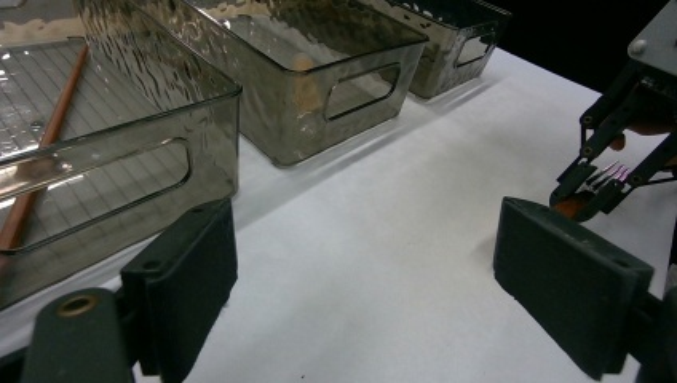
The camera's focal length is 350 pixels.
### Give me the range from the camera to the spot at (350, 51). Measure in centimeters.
The depth of the spot at (350, 51) is 35.0 cm.

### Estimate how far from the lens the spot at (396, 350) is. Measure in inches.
The estimated depth of the spot at (396, 350) from the camera is 6.9 in.

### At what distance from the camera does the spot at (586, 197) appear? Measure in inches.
Looking through the camera, the spot at (586, 197) is about 10.0 in away.

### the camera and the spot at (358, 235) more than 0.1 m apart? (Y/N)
Y

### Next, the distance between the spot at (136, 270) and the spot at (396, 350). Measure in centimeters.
The vector from the spot at (136, 270) to the spot at (396, 350) has a length of 14.5 cm.

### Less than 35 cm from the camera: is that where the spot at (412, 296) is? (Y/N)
Y

